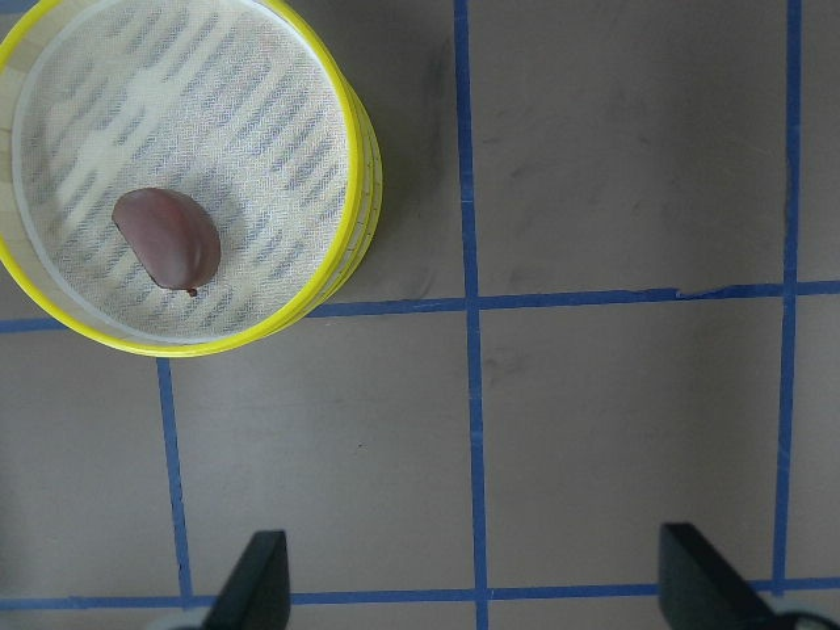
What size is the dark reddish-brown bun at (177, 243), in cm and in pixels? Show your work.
True span ≈ 6.5 cm
Edge pixels: (141, 189), (205, 284)
Span in the image = √((205 - 141)² + (284 - 189)²) = 115 px
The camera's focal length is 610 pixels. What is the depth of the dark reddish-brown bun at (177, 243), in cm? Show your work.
Distance from the camera = focal length × true span / span in the image = 610 × 6.5 / 115 = 34.5 cm
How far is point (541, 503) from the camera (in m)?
0.48
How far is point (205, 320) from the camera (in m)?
0.38
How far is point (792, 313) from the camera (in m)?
0.46
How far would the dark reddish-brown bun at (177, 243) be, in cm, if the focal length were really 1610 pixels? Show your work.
Distance from the camera = focal length × true span / span in the image = 1610 × 6.5 / 115 = 91.0 cm
